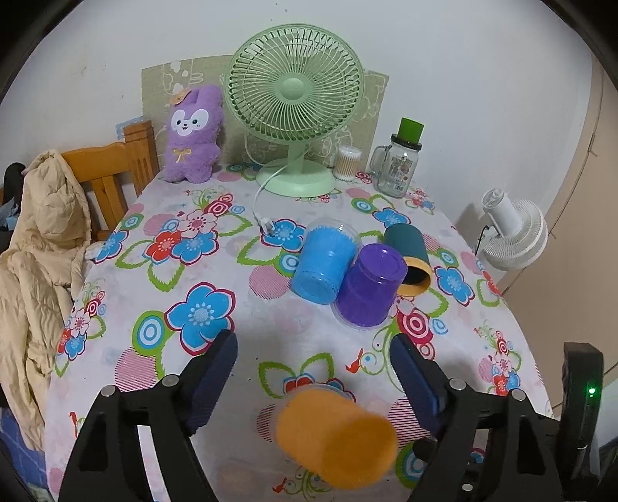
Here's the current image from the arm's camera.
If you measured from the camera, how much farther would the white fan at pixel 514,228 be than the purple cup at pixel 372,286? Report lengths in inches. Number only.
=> 12.7
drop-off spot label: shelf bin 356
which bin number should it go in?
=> bin 356
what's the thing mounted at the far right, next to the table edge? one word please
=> fan
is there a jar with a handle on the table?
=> yes, there is
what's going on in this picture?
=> two dark gripper arms reach over a table with a floral cover, with colourful cups, a plush toy, a jar and a fan on it.
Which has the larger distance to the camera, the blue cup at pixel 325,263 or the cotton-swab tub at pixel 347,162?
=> cotton-swab tub
